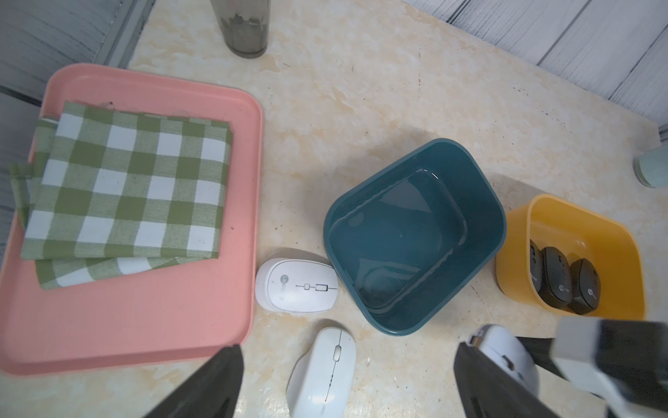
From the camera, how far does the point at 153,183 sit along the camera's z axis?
0.25 m

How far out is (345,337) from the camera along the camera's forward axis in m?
0.28

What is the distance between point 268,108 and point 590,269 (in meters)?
0.58

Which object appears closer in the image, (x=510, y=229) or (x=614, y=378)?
(x=614, y=378)

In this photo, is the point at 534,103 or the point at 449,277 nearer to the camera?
the point at 449,277

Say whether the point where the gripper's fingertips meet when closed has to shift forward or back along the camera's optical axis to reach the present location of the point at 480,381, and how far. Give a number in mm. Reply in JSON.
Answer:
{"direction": "back", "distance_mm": 21}

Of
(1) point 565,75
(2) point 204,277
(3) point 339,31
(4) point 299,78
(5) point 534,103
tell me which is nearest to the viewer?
(2) point 204,277

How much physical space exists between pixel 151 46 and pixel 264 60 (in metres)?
0.14

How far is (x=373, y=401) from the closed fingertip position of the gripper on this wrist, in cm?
25.5

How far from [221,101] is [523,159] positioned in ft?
1.73

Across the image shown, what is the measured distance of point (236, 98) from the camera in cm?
31.4

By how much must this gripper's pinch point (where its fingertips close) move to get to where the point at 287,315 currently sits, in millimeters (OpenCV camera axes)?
(-63, 59, 186)

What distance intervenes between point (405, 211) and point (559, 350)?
9.17 inches

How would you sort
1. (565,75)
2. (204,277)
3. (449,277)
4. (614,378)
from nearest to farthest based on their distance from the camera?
(614,378)
(204,277)
(449,277)
(565,75)

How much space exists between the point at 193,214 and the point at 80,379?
174 mm

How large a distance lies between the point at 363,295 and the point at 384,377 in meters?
0.10

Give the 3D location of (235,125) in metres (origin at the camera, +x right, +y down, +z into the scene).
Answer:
(-0.138, -0.114, 0.308)

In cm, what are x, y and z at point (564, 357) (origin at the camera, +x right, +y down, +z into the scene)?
(12.7, 7.3, 13.2)

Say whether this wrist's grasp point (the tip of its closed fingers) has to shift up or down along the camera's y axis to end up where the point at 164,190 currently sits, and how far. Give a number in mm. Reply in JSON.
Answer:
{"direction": "up", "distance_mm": 79}

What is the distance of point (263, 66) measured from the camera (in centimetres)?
33.8

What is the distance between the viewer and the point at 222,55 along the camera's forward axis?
0.32 metres

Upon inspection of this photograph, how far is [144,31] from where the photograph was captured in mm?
304

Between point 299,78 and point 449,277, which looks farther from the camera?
point 299,78

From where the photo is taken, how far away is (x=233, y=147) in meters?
0.30

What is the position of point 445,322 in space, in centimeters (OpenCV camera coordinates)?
(15.2, 13.9, 33.6)

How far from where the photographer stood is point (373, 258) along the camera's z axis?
0.32 meters

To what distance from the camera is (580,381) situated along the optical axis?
0.13 m
